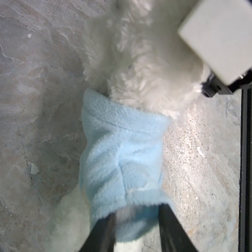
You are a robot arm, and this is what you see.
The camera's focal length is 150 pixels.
jaw tip to the pale blue fleece garment seen at (x=123, y=147) distance = 3.7 centimeters
